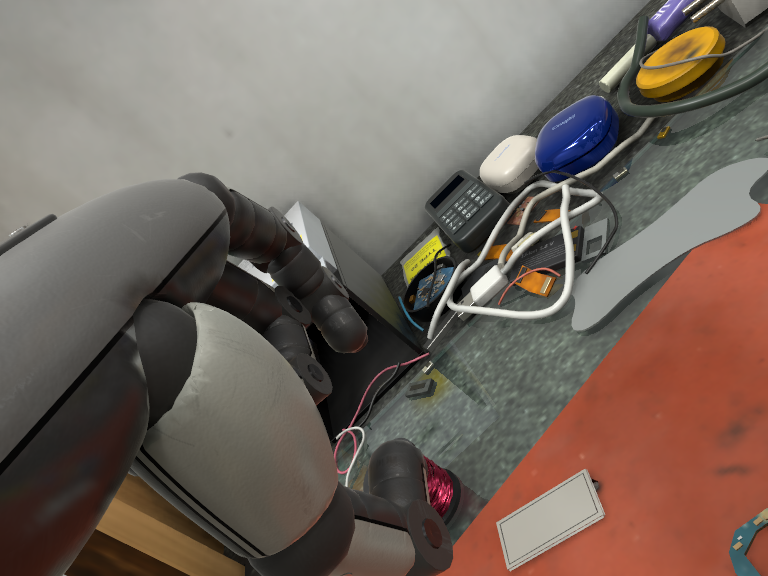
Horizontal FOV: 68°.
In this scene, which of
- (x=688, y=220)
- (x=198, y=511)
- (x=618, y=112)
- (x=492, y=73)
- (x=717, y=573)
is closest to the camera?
(x=198, y=511)

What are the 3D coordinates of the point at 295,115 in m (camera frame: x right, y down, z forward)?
(-0.062, -0.121, 0.401)

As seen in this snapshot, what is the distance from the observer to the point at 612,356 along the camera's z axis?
0.216m

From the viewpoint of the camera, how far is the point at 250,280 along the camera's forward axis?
14.0 centimetres

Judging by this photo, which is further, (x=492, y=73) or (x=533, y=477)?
(x=492, y=73)

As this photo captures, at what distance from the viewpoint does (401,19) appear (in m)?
0.392

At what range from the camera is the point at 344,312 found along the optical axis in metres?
0.156

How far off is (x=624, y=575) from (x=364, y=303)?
18.1cm

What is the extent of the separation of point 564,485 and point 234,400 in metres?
0.152

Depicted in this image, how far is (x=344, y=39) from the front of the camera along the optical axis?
0.389 m

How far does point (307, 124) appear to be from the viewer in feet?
1.328

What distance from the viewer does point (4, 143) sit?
14.67 inches

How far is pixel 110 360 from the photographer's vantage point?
6.5 centimetres

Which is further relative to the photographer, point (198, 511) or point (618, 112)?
point (618, 112)

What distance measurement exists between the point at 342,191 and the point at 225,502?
14.32 inches

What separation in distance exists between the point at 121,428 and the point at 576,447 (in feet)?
0.570

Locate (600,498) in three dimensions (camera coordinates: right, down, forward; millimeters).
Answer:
(69, 67, 182)

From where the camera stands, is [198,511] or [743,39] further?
[743,39]

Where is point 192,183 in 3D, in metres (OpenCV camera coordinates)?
(-0.036, -0.020, 0.108)

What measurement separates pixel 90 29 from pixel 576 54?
1.098ft

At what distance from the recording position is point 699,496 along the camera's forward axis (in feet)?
0.527

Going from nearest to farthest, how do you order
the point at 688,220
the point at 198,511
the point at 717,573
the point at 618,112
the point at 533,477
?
the point at 198,511 → the point at 717,573 → the point at 533,477 → the point at 688,220 → the point at 618,112

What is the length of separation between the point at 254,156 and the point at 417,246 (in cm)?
13.4
